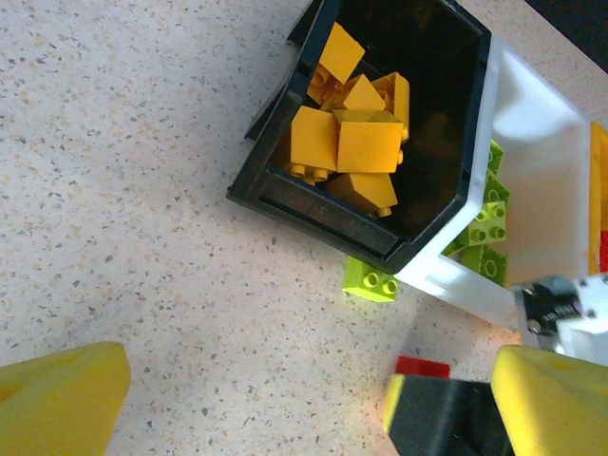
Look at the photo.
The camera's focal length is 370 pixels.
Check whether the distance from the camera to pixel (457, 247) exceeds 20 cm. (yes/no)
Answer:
yes
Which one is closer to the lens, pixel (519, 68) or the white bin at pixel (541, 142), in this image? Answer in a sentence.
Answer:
Looking at pixel (519, 68) and the white bin at pixel (541, 142), the camera sits closer to pixel (519, 68).
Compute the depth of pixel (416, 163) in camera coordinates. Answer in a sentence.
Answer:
Pixel (416, 163) sits 25.6 cm from the camera.
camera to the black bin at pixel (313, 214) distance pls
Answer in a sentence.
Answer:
As far as I can tell, the black bin at pixel (313, 214) is 21.3 cm from the camera.
